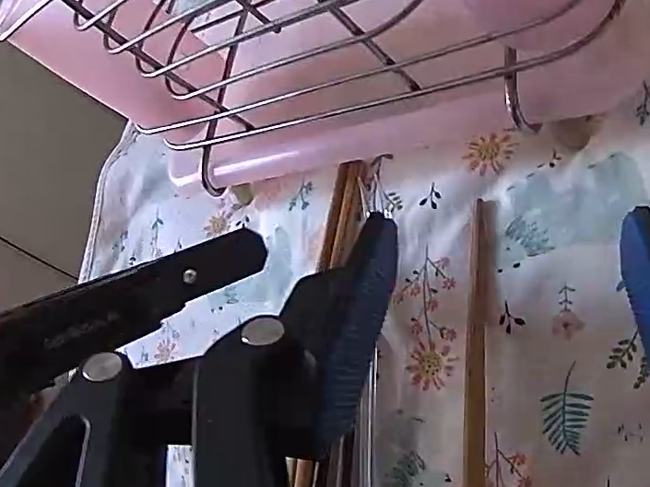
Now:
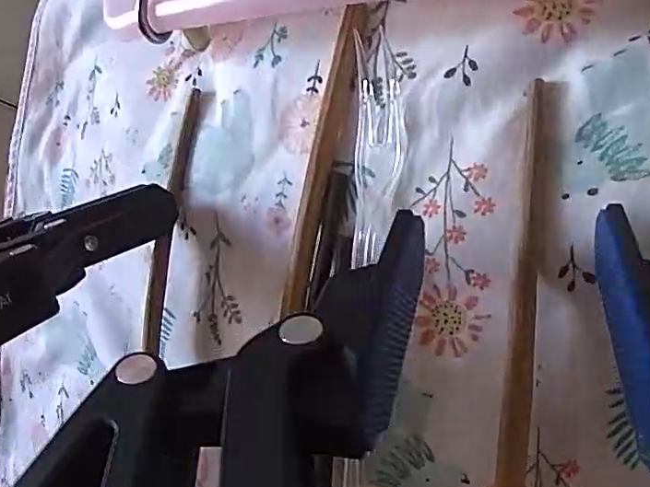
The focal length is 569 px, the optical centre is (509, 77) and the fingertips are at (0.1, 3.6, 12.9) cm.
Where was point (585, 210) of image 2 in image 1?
[512, 278]
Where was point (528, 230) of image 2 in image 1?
[476, 295]
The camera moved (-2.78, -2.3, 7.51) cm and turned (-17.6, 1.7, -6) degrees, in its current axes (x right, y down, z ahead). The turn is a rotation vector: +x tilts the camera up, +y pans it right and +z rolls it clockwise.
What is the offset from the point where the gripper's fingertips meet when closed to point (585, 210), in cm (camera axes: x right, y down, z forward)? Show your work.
Match in image 1: (512, 278)
Lens distortion: too large to triangulate
Depth ≈ 13.6 cm
Right of the camera = (x - centre x) × depth / focal length = (585 - 509) × 13.6 / 569 = 1.8 cm
Down from the camera = (y - centre y) × depth / focal length = (210 - 77) × 13.6 / 569 = 3.2 cm
From the fingertips = (right, down, depth) - fingertips = (1.8, 3.2, 13.6) - (0.1, 3.6, 12.9) = (1.7, -0.4, 0.7) cm
Between the fingers? maybe
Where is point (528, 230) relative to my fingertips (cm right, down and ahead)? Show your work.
Match in image 1: (476, 295)
Lens distortion: too large to triangulate
Depth ≈ 13.8 cm
Right of the camera = (x - centre x) × depth / focal length = (528 - 509) × 13.8 / 569 = 0.5 cm
Down from the camera = (y - centre y) × depth / focal length = (230 - 77) × 13.8 / 569 = 3.7 cm
From the fingertips = (right, down, depth) - fingertips = (0.5, 3.7, 13.8) - (0.1, 3.6, 12.9) = (0.4, 0.1, 0.9) cm
Between the fingers? maybe
